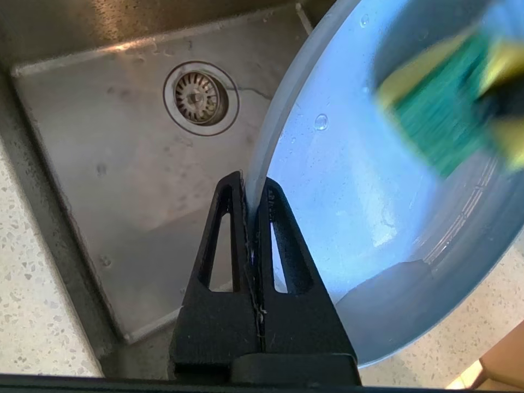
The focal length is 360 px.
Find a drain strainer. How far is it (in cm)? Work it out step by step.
Location: (200, 96)
Opposite edges: (164, 98), (237, 98)
Size in the image = 237 - 164 = 73 px
Actual size: about 11.7 cm
Distance = focal length * actual size / size in the image = 360 * 11.7 / 73 = 57.7 cm
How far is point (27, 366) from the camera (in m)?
0.228
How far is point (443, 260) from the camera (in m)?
0.228
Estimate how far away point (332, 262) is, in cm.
19.8
